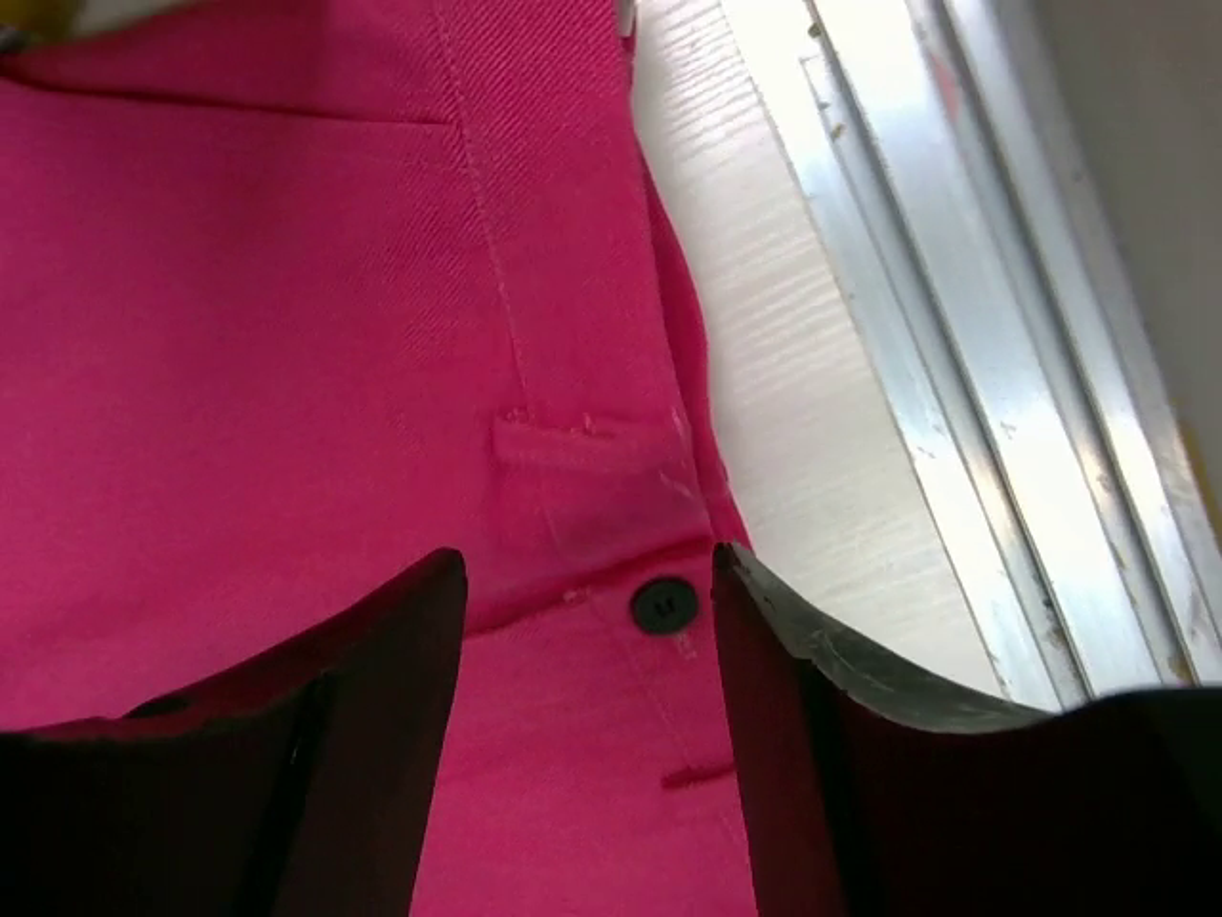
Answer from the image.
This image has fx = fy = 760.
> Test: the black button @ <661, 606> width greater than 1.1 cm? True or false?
True.
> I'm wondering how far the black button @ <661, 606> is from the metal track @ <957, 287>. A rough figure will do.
13 cm.
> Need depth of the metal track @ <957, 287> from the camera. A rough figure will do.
21 cm.
